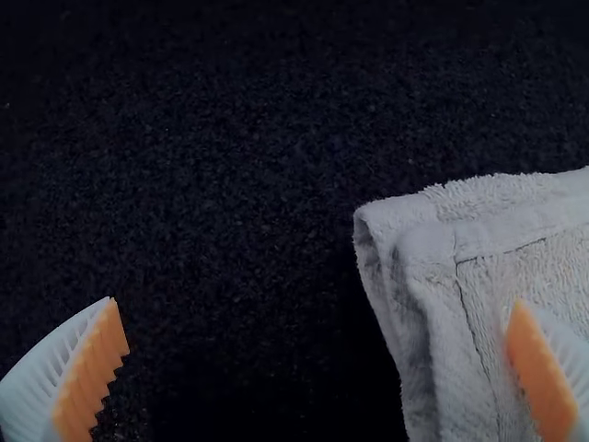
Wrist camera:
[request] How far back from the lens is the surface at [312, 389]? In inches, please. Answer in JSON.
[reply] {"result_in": 5.5}
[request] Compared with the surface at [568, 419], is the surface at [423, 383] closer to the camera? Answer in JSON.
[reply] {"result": false}
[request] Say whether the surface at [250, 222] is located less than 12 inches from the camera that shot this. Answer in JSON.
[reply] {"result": true}
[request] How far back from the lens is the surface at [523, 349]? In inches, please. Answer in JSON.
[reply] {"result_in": 4.2}
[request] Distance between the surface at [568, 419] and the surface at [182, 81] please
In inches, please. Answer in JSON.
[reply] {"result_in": 6.2}
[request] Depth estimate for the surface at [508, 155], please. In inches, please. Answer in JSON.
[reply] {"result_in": 6.5}
